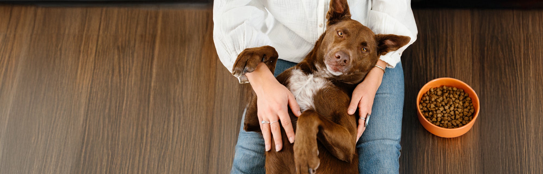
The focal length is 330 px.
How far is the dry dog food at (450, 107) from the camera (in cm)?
209.0
